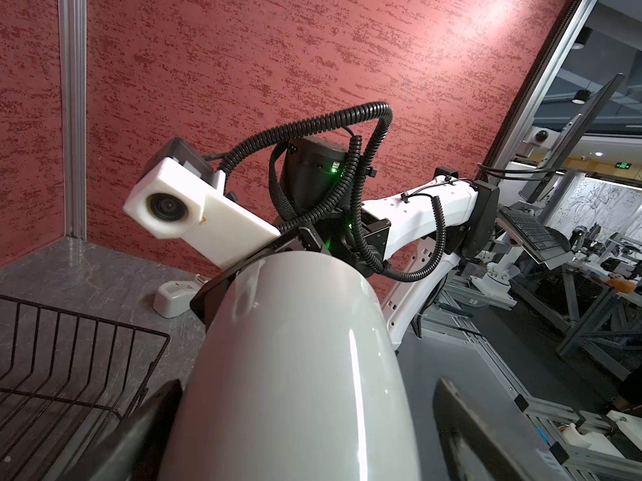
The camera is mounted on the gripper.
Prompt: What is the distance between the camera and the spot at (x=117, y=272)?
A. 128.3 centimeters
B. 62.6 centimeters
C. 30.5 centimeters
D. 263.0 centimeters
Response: B

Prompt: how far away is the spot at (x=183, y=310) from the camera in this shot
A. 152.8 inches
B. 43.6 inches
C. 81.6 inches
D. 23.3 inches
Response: D

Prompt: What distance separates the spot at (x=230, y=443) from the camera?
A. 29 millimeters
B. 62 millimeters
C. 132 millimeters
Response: B

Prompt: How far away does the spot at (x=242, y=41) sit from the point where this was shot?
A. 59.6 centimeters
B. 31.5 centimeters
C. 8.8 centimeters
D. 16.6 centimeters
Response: A

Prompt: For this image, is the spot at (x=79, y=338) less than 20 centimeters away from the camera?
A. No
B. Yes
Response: A

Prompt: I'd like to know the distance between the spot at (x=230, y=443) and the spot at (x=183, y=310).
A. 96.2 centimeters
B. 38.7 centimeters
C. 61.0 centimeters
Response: C

